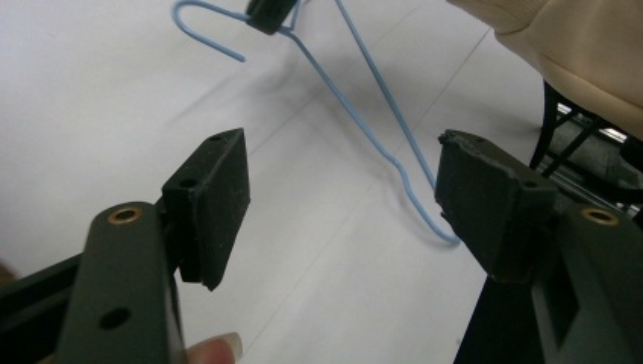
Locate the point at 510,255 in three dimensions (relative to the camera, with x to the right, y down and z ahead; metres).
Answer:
(0.048, 0.019, 0.083)

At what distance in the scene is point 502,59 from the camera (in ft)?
1.303

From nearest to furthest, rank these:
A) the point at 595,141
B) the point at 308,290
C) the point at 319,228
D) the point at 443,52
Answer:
1. the point at 308,290
2. the point at 319,228
3. the point at 443,52
4. the point at 595,141

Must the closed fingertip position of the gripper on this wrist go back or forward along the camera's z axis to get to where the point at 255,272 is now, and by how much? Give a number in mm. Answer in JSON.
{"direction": "forward", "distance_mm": 110}

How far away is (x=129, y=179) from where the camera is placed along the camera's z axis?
9.32 inches

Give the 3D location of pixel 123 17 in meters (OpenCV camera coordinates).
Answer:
(-0.198, -0.165, 0.327)

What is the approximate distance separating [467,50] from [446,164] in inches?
13.91

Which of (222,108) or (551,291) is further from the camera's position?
(222,108)

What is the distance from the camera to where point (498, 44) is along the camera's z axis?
0.414 m

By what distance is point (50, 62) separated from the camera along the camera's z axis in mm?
281

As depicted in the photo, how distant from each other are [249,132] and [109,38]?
6.70 inches

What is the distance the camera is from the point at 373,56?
361 mm

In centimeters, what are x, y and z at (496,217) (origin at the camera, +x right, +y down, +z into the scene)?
(4.4, 0.9, 8.3)

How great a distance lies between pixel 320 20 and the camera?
38.0cm

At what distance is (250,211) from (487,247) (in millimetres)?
180

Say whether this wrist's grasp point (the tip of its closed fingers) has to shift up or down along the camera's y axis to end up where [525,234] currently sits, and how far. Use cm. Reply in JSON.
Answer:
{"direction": "down", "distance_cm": 1.7}

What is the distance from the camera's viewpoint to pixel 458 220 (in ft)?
0.330

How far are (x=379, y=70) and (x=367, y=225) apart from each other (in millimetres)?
184

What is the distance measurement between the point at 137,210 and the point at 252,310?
0.147m

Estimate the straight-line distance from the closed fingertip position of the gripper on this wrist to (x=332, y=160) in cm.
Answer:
17.0

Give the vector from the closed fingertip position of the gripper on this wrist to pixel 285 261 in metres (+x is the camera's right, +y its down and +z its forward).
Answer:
(-0.029, 0.059, 0.117)

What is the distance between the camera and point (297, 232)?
0.780ft

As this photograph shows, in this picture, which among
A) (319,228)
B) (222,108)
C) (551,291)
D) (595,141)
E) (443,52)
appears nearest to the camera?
(551,291)

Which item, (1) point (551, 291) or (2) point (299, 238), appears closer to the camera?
(1) point (551, 291)

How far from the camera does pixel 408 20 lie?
16.18 inches

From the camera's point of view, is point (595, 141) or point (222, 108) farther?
point (595, 141)

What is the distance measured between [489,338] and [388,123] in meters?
0.192
